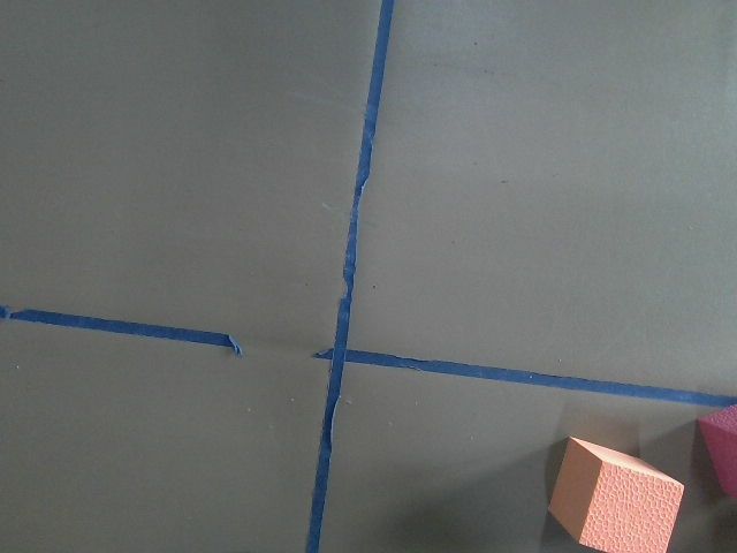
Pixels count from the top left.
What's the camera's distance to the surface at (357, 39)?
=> 43.4 centimetres
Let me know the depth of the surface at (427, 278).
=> 42.8 centimetres
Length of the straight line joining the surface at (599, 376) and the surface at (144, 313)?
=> 36.8 centimetres
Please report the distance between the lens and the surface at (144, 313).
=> 42.7 centimetres
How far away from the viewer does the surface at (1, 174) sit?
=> 43.0 centimetres
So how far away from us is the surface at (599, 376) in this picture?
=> 42.6 centimetres
